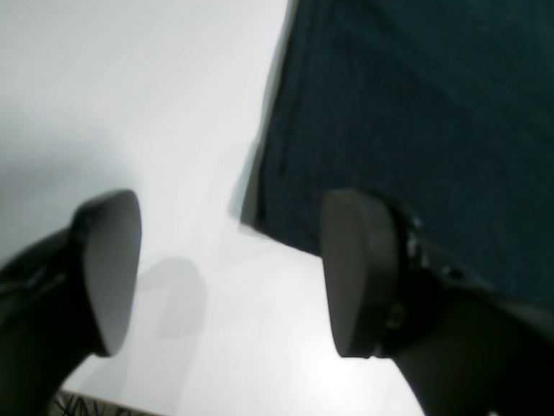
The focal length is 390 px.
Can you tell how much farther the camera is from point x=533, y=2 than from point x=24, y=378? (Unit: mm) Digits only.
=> 246
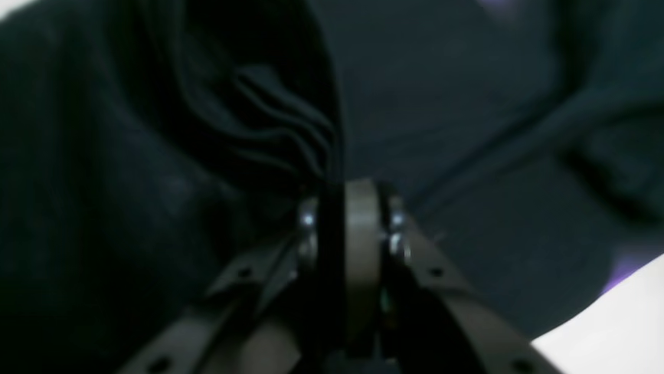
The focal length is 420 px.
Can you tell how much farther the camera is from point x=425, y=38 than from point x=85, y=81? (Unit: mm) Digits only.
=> 42
